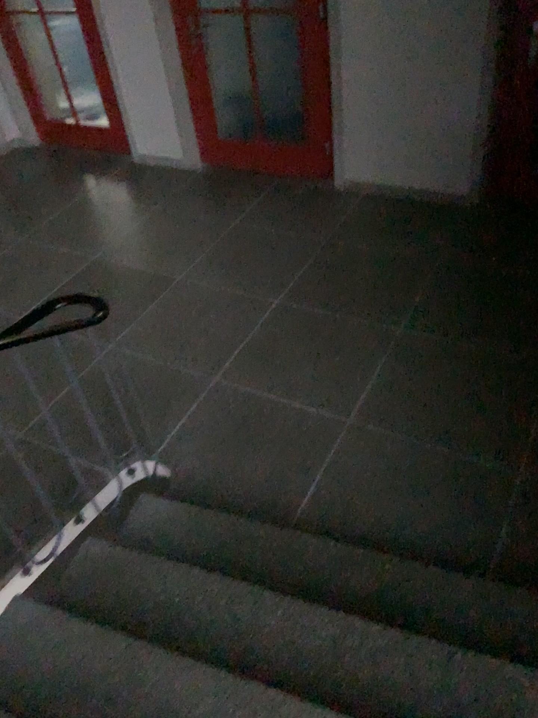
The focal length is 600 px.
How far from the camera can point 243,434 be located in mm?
2715

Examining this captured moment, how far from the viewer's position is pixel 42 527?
98.2 inches

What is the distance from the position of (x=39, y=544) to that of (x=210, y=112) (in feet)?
11.0

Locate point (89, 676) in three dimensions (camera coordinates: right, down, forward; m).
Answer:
(-0.47, 0.85, 1.56)

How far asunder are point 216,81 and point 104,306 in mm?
2007

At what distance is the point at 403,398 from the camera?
9.06ft

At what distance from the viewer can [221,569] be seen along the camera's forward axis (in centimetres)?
206

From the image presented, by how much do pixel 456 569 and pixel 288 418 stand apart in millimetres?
995

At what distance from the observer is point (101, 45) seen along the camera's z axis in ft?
14.7

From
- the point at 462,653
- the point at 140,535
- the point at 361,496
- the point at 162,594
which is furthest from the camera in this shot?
the point at 361,496

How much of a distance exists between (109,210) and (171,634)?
135 inches

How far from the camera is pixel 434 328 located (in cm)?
309

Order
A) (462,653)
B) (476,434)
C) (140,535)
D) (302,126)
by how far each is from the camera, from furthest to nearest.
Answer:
1. (302,126)
2. (476,434)
3. (140,535)
4. (462,653)

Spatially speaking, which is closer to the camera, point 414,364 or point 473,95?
point 414,364

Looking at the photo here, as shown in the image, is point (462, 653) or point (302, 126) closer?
point (462, 653)

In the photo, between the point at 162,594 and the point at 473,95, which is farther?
the point at 473,95

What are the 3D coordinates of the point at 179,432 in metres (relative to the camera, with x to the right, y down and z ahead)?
(-0.41, 0.37, 2.75)

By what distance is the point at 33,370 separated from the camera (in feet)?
10.3

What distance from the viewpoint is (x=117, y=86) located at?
4.68m

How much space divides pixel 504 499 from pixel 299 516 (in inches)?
31.3

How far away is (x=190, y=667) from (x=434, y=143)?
332cm

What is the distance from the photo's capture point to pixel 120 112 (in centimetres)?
481

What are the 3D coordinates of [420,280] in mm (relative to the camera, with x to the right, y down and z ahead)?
(872, -405, 3406)
